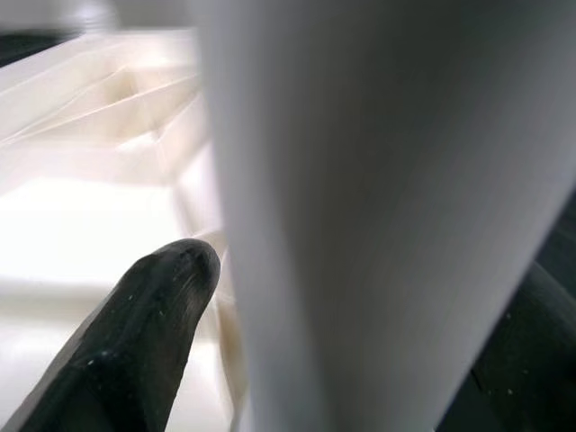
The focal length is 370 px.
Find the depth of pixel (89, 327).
6.2 centimeters.

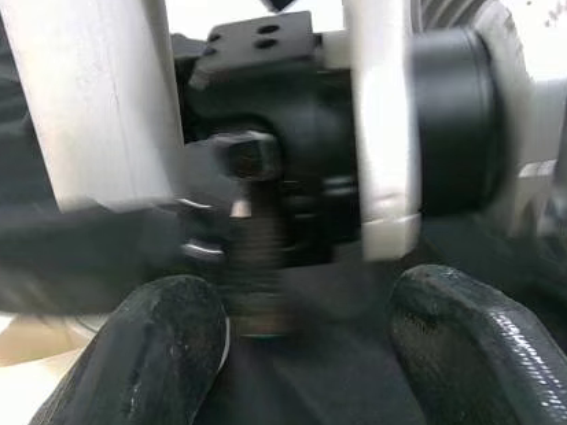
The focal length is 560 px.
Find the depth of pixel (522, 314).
7.2 centimeters.

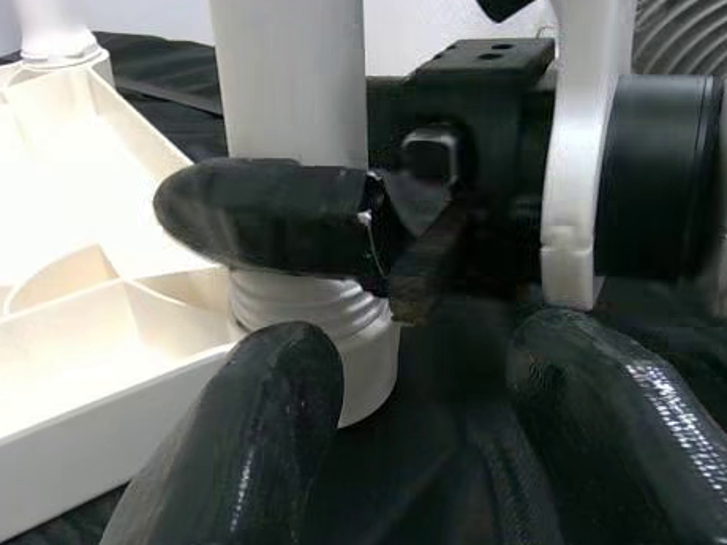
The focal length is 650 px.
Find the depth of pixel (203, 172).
15.3 centimeters.

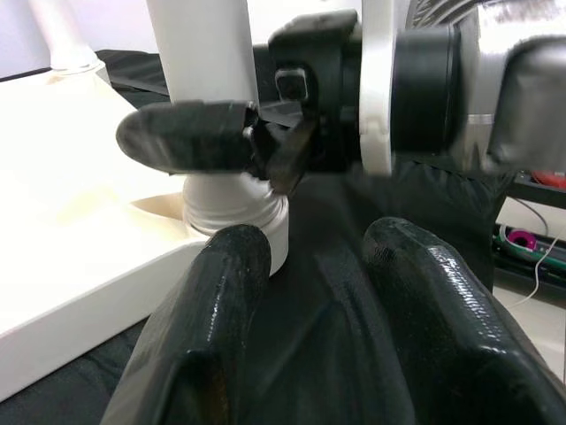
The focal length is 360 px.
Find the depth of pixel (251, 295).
7.6 centimeters.

